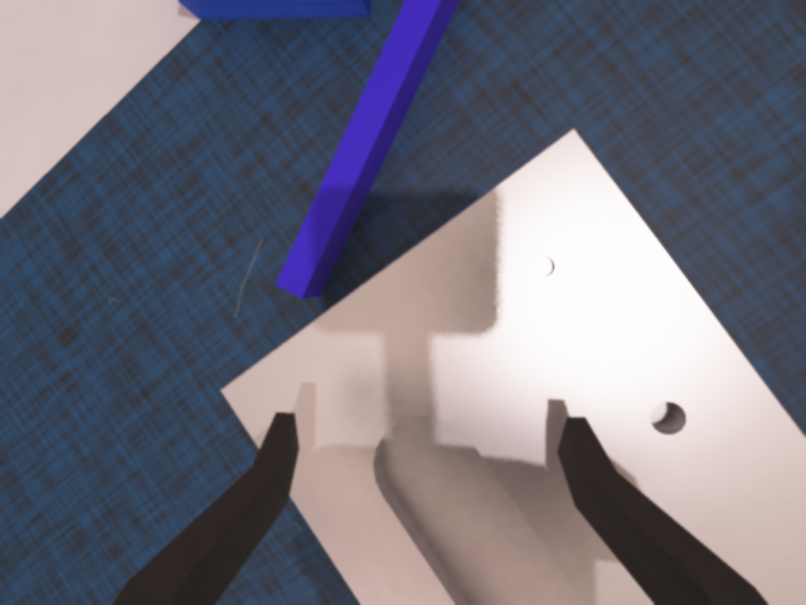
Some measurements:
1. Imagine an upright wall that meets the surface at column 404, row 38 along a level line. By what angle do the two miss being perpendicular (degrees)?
Approx. 0 deg.
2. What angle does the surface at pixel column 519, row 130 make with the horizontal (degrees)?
Approx. 0 deg.
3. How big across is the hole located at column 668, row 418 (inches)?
Approx. 0.4 inches.
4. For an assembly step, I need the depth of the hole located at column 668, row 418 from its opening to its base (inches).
Approx. 0.4 inches.
